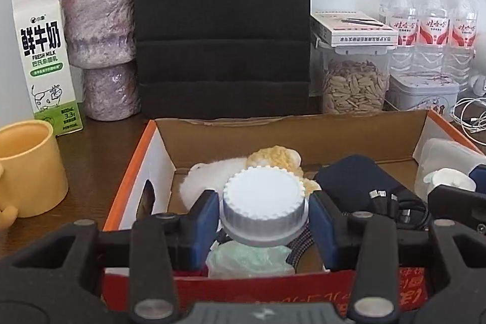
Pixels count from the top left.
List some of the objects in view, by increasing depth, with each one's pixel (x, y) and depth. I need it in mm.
plush toy: [214, 175], 343 mm
cardboard box: [167, 149], 418 mm
cardboard box: [334, 28], 482 mm
clear plastic jar: [356, 79], 543 mm

